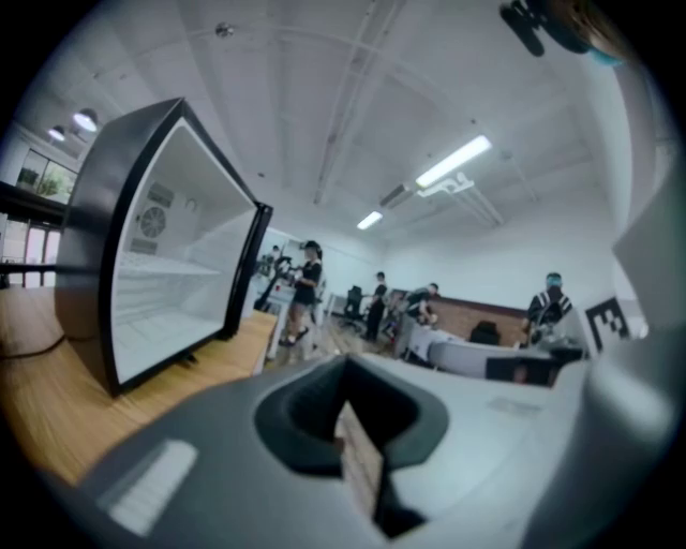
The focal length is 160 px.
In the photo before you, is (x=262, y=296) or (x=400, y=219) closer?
(x=262, y=296)

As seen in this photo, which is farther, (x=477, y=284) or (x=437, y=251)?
(x=437, y=251)

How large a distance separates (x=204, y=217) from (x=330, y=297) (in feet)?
13.88

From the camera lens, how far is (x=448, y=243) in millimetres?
3326

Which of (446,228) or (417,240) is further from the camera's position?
(417,240)

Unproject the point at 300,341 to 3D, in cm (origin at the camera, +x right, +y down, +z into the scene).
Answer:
(-62.4, 96.0, 220.0)

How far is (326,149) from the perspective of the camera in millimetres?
2605

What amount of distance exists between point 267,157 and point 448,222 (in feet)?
14.90

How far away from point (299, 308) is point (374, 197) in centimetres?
324.0

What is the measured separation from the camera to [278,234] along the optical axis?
14.969ft

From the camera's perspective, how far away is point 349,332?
3289mm

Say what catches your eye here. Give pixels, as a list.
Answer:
- white shelf [161, 270]
- fridge [101, 268]

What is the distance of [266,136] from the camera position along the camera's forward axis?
248.4 centimetres

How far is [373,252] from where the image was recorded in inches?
210.46

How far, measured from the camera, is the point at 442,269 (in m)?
3.32

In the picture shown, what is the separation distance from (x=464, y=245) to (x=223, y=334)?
394.5 centimetres

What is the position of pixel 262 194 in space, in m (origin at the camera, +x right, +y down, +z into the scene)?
(-2.513, -2.484, 4.362)

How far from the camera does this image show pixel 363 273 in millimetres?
5227
